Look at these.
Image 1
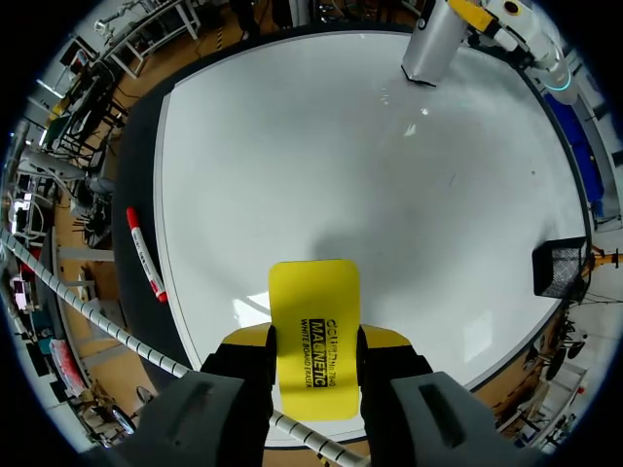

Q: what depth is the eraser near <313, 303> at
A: 104 mm
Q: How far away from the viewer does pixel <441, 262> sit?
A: 178 mm
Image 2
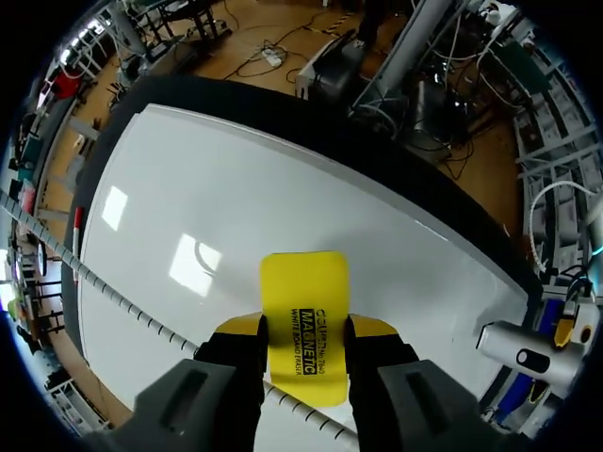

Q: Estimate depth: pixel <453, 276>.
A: 199 mm
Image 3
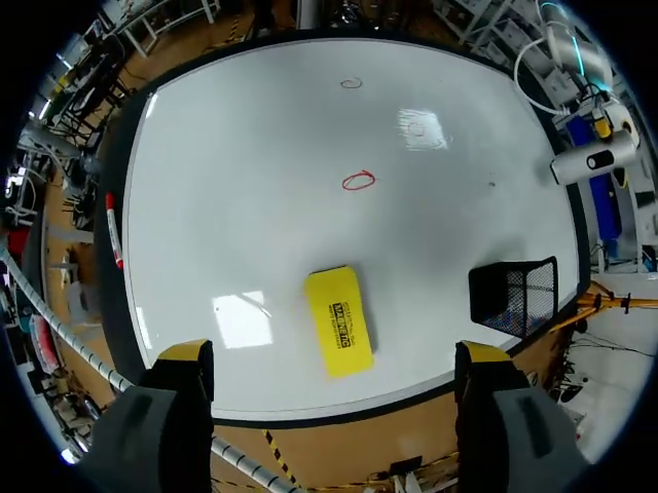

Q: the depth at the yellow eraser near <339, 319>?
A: 197 mm
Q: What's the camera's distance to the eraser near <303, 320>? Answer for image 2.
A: 101 mm
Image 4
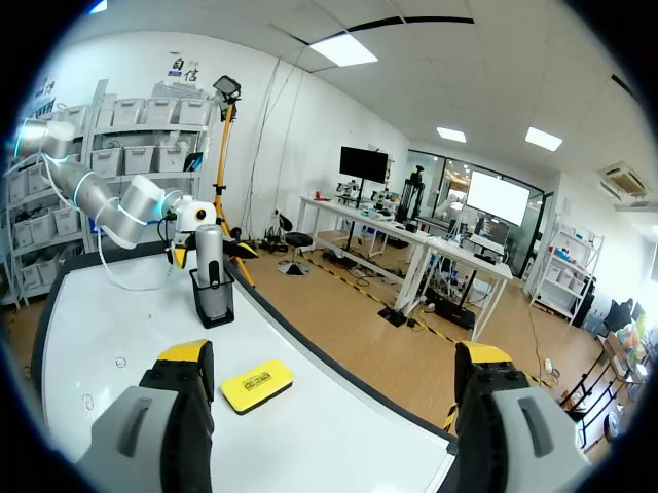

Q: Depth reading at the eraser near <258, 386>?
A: 252 mm
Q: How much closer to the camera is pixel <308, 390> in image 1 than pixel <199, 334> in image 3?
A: 117 mm
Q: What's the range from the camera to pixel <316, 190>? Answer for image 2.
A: 198 mm
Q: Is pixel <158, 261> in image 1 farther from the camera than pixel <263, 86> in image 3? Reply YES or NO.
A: NO
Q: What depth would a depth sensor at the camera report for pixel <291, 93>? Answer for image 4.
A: 2351 mm
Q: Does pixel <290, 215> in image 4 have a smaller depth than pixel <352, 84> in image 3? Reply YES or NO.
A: NO
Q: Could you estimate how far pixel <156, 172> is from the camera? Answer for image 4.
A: 1217 mm
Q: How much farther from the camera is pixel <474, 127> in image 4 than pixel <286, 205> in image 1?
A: 2644 mm
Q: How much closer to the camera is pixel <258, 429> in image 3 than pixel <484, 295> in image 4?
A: 1942 mm
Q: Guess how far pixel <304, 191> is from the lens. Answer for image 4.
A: 3195 mm
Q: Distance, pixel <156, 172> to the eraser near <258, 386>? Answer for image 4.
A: 1841 mm
